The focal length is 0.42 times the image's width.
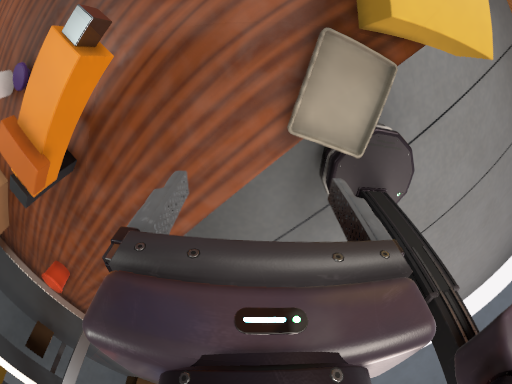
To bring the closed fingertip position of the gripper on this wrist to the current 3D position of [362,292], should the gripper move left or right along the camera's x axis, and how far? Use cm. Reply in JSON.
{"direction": "right", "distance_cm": 3.0}

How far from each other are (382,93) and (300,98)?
14.8cm

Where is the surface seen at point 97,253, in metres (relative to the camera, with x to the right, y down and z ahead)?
(-0.473, 0.184, 0.510)

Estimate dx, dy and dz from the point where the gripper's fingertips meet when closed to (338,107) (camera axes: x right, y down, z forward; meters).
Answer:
(0.130, -0.131, 0.150)

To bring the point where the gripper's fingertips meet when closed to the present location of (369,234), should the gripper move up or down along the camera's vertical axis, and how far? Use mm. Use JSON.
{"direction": "down", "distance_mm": 27}

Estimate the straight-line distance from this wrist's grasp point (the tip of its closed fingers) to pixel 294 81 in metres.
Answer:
0.222

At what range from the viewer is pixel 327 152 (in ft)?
3.500

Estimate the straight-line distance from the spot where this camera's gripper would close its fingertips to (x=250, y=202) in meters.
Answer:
1.200

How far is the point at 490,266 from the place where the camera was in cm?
205.1

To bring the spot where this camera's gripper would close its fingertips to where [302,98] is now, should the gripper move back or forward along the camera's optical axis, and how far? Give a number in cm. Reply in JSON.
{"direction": "forward", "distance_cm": 14.5}

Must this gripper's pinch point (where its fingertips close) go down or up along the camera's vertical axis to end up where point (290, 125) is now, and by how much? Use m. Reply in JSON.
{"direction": "up", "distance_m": 0.096}

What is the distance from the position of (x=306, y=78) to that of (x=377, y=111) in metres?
0.135

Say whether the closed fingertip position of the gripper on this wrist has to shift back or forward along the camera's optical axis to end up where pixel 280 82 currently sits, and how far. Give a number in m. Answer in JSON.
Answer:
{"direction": "forward", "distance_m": 0.139}

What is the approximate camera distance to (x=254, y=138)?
1.145ft

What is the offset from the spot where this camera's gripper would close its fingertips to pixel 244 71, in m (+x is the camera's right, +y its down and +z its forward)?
(-0.020, -0.178, 0.131)

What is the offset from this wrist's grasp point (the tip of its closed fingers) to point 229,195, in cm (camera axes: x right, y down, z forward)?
(-5.2, 1.1, 24.0)

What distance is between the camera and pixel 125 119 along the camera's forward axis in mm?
327

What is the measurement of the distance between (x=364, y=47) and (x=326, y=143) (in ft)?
0.561

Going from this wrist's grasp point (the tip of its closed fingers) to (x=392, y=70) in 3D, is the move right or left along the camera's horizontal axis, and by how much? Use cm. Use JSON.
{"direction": "right", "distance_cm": 22.2}

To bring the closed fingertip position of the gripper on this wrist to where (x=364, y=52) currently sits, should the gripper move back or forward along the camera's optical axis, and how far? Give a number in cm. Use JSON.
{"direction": "forward", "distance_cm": 10.0}
